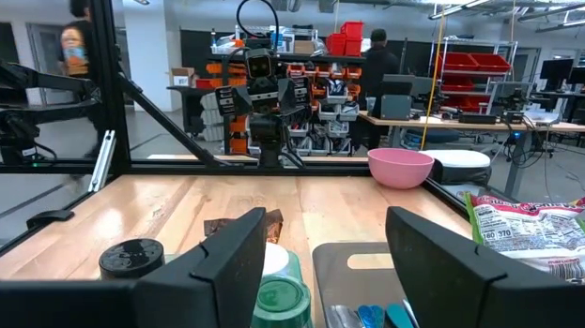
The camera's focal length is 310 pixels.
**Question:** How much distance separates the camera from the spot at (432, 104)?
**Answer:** About 2.72 m

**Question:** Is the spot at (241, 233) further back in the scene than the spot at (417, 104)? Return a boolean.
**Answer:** False

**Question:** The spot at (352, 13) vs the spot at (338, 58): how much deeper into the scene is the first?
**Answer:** About 2.88 m

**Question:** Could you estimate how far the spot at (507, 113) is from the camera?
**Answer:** About 2.43 m

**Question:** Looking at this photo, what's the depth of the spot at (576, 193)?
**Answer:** About 2.82 m

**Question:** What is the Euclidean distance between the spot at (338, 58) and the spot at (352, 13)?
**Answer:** About 3.44 m

